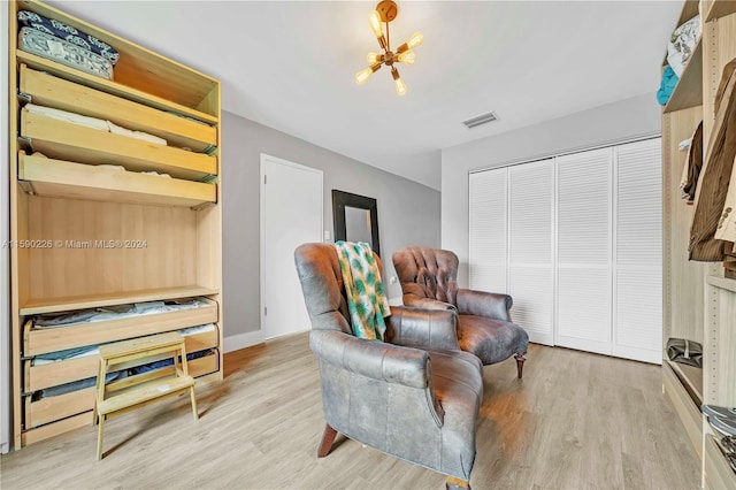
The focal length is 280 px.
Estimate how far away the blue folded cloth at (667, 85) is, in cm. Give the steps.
Endpoints: (673, 69), (659, 105)
Actual size ≈ 23.1 cm
Size in pixels = √((673 − 659)² + (105 − 69)²) = 39 px
Distance from the camera = focal length × actual size / size in pixels = 280 × 23.1 / 39 = 165.8 cm
